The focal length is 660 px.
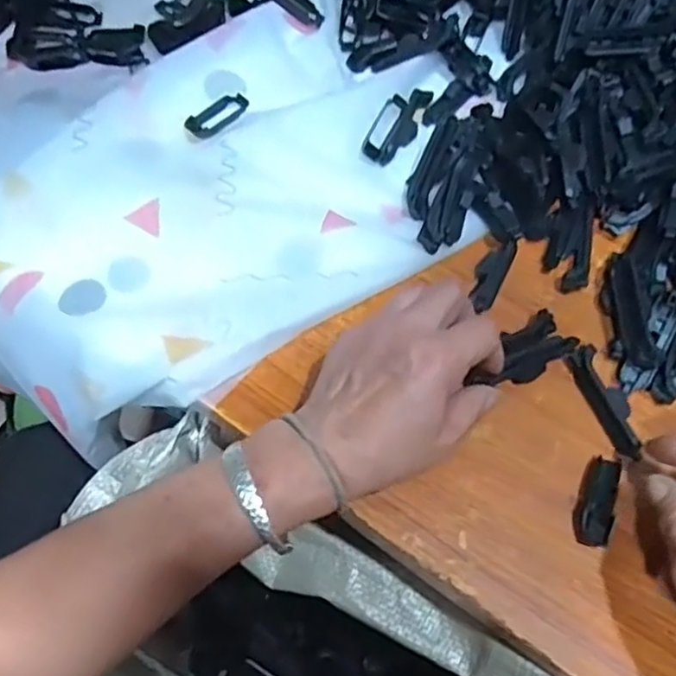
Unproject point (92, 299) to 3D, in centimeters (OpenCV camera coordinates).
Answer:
(-16.6, -2.6, 44.8)

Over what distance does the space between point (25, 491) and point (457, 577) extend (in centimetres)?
36.9

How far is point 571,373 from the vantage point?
41.6 centimetres

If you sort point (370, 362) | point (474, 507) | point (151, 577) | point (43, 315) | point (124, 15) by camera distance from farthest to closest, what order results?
1. point (124, 15)
2. point (43, 315)
3. point (474, 507)
4. point (370, 362)
5. point (151, 577)

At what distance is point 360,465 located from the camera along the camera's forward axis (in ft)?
1.07

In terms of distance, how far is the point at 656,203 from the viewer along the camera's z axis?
1.480 feet

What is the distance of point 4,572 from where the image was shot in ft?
1.00

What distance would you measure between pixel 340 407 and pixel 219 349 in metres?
0.11

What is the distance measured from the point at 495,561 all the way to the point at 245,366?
0.19m

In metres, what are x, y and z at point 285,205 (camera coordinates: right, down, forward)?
(-0.036, -0.091, 0.464)

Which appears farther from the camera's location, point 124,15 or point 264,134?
point 124,15

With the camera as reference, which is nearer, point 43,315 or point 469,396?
point 469,396

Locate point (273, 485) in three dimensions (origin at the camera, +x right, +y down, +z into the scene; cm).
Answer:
(-3.2, 7.2, 32.2)

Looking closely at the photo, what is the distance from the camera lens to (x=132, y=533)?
1.038 ft

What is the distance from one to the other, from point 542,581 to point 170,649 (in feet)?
1.16

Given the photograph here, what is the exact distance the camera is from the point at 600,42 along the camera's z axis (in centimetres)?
48.2

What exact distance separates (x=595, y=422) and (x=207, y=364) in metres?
0.24

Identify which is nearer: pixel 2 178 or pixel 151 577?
pixel 151 577

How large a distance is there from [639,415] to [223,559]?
10.58 inches

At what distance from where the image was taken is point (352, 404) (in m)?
0.34

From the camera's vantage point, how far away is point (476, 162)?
1.570 feet

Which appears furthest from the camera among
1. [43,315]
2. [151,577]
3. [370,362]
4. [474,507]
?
[43,315]

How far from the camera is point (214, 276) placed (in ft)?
1.46
